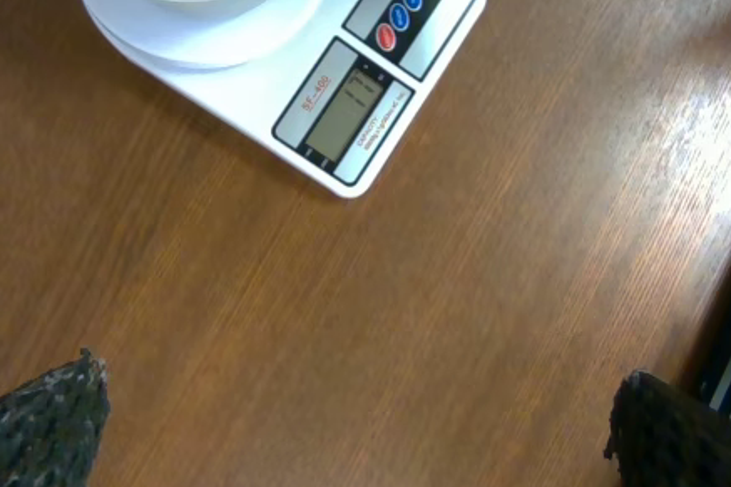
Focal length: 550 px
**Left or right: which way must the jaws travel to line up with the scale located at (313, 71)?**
Left, I think.

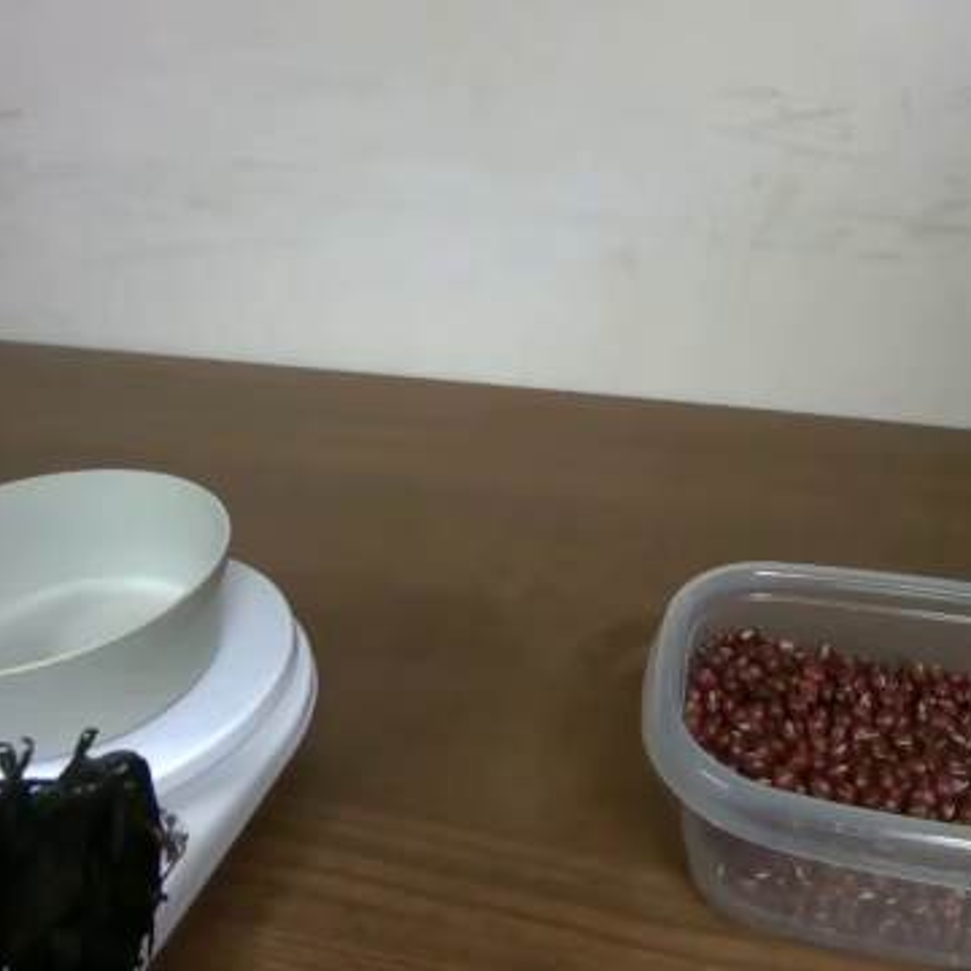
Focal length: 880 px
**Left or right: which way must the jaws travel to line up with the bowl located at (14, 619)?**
Left, I think.

